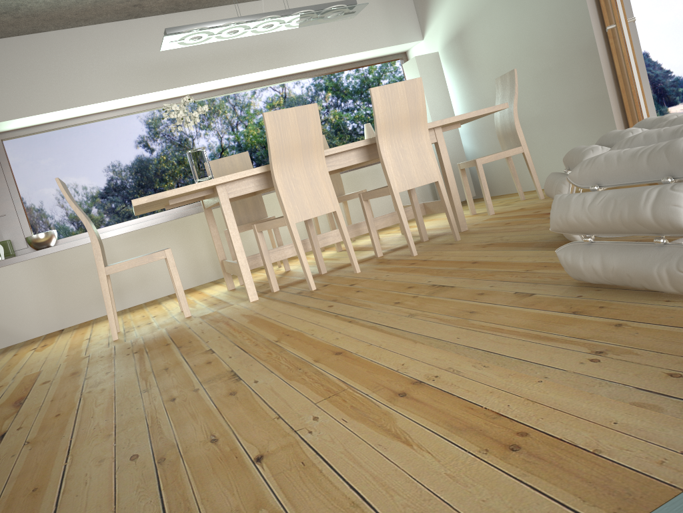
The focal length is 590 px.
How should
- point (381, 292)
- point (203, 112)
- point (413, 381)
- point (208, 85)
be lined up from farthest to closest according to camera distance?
1. point (208, 85)
2. point (203, 112)
3. point (381, 292)
4. point (413, 381)

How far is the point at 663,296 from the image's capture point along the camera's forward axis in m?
1.59

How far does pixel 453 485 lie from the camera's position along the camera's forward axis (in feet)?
3.16

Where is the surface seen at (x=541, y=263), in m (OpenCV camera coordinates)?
(0.81, 0.10, 2.39)

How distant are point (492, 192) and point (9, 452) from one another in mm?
5045

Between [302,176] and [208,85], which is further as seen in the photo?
[208,85]

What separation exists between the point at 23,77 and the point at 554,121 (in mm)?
4475

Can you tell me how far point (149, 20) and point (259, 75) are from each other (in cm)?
112

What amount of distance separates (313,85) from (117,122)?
2.04 meters

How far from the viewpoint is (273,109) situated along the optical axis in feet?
20.3

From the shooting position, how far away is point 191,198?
11.9 ft

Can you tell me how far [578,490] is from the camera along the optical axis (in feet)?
2.82

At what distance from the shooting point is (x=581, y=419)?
1.06m

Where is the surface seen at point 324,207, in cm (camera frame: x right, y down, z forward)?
(-10, -18, 344)

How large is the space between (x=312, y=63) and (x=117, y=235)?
2.54 meters

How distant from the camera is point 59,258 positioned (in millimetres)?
5012

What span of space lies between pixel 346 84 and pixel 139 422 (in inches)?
207

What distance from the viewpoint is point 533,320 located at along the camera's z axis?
1694 mm

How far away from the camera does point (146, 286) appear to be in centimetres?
526

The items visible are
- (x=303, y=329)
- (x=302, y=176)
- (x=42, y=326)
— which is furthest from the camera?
(x=42, y=326)

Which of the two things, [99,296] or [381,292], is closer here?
[381,292]

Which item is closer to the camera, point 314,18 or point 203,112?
point 203,112

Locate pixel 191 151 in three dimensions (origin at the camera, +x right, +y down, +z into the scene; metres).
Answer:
(-0.98, -0.57, 3.84)
